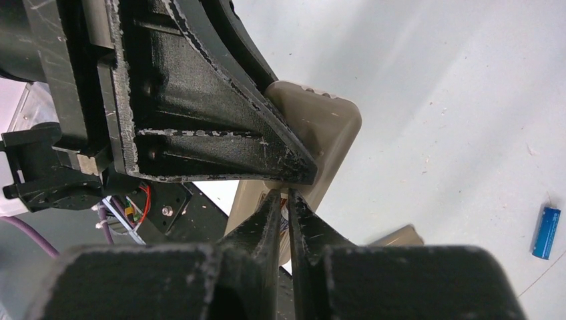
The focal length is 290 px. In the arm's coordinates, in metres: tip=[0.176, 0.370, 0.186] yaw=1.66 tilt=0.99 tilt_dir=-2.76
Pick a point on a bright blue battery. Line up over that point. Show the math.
Bright blue battery: pixel (550, 213)
Spot straight below the gripper: (349, 184)
Offset right in the image ≈ 0.166 m
Offset up in the image ≈ -0.022 m
Image right, in the arm's axes = (cos(yaw), sin(yaw)) = (cos(1.66), sin(1.66)) = (-0.089, 0.996)
Image up, in the arm's axes = (-sin(yaw), cos(yaw)) = (-0.996, -0.089)
Move = offset right × image right + offset up × image up = 0.166 × (-0.089, 0.996) + (-0.022) × (-0.996, -0.089) = (0.007, 0.167) m
Target = tip + move = (0.176, 0.370) + (0.007, 0.167) = (0.183, 0.537) m
Distance to move = √(0.007² + 0.167²) = 0.167 m
Already lined up (within 0.02 m)? 0.167 ≥ 0.02, so no
